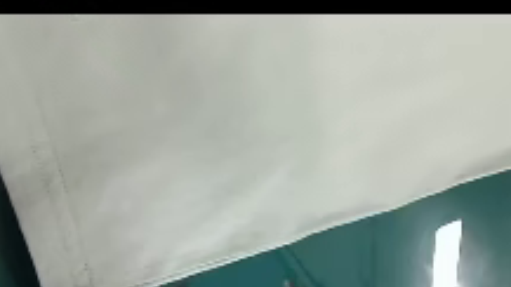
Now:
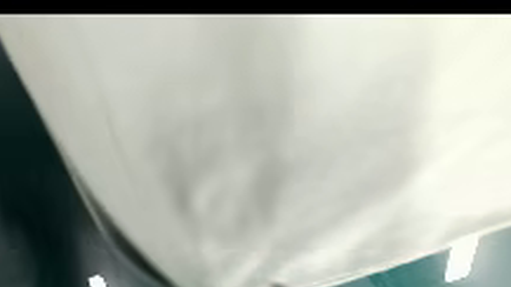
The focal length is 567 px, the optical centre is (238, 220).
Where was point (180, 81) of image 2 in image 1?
[84, 118]
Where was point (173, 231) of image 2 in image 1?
[88, 222]
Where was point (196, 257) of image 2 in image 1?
[106, 242]
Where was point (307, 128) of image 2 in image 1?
[173, 149]
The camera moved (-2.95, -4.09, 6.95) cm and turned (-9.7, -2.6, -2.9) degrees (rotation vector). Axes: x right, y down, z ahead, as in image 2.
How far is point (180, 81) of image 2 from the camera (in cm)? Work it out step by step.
In image 1: (84, 118)
Lens distortion: small
With the camera's turn undone = (84, 118) rotated by (9.7, 2.6, 2.9) degrees = (113, 9)
Disparity in y = 9 − 81 = -72 px
Pixels from centre = 9 − 220 = -211 px
Depth = (focal length × move down − pixels from centre × move ahead) ÷ disparity = (567 × (-4.09) − (-211) × 6.95) ÷ (-72) = (-2319.03 − (-1466.45)) ÷ (-72) = -852.58 ÷ (-72) = 11.8 cm
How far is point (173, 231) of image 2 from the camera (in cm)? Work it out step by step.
In image 1: (88, 222)
Lens distortion: small
With the camera's turn undone = (88, 222) rotated by (9.7, 2.6, 2.9) degrees = (116, 119)
Disparity in y = 119 − 231 = -112 px
Pixels from centre = 119 − 220 = -101 px
Depth = (focal length × move down − pixels from centre × move ahead) ÷ disparity = (567 × (-4.09) − (-101) × 6.95) ÷ (-112) = (-2319.03 − (-701.95)) ÷ (-112) = -1617.08 ÷ (-112) = 14.4 cm
